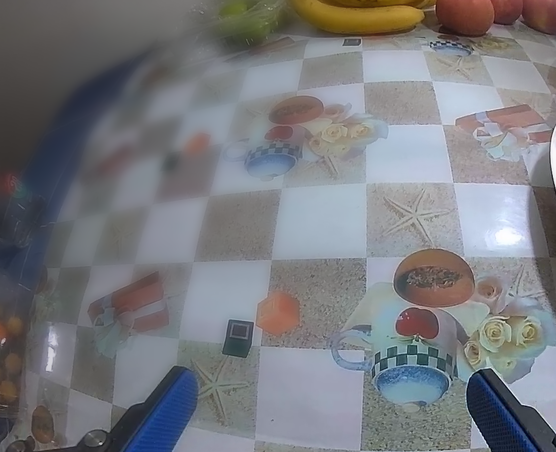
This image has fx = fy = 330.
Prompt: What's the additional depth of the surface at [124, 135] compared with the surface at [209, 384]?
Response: The surface at [124, 135] is 0.185m farther back.

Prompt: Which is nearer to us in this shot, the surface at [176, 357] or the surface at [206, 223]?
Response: Going with the surface at [176, 357].

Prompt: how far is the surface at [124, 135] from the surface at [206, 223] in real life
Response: roughly 0.220m

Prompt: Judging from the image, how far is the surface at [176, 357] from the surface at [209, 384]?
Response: Somewhere around 0.035m.

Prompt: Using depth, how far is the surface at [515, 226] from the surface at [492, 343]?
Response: Looks like 0.087m.

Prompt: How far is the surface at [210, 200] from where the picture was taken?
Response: Roughly 0.278m from the viewpoint.

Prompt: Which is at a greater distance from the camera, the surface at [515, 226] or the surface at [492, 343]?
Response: I think the surface at [515, 226].

